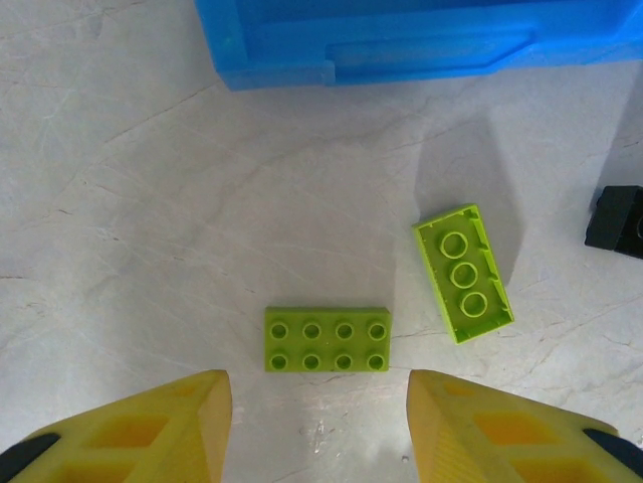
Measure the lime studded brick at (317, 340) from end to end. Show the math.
Physical size ≈ 6.2 cm
Edge pixels: (265, 340), (389, 340)
Size in the image = 389 - 265 = 124 px
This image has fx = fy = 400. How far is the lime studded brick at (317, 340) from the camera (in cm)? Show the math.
Depth = focal length × physical size / size in the image = 400 × 6.2 / 124 = 20.0 cm
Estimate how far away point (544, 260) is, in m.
0.206
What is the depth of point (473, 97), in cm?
19.3
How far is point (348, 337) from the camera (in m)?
0.192
